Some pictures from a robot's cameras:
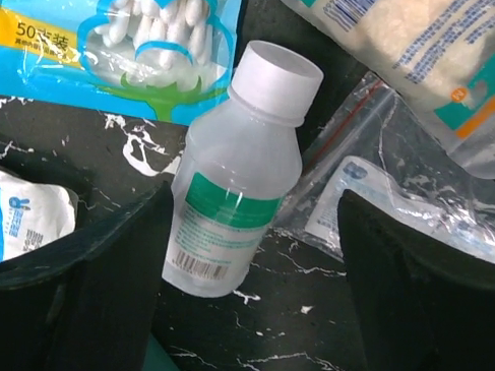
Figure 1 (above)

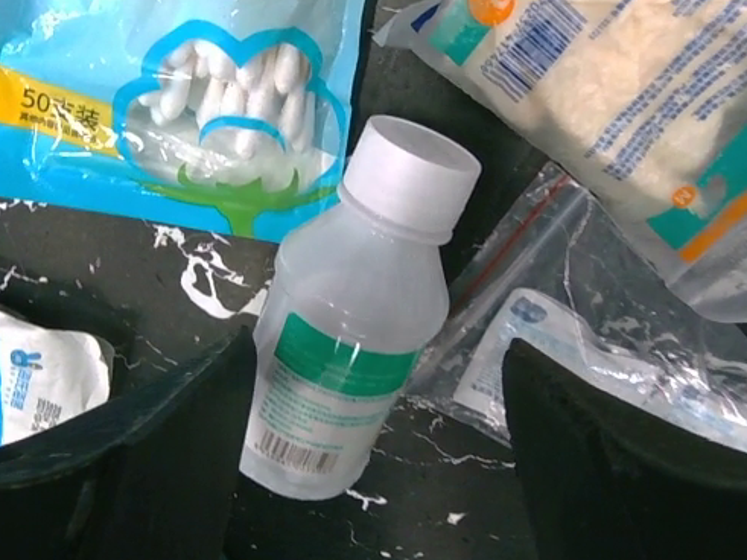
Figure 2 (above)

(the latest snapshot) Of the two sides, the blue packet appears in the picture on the left.
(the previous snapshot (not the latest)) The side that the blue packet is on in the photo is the left.
